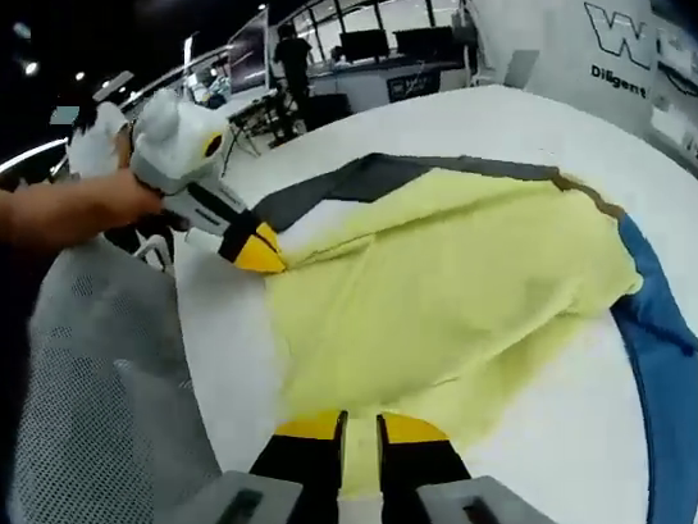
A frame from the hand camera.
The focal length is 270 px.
- sensor-to-surface at <532, 320> distance (m): 0.153
- far object the surface at <452, 183> vs the surface at <530, 346>: surface at <452, 183>
- the surface at <309, 319> distance from lens (m): 0.214
- the surface at <509, 96> or the surface at <345, 288> in front: surface at <345, 288>
- lens-to-surface at <416, 314> distance (m): 0.188
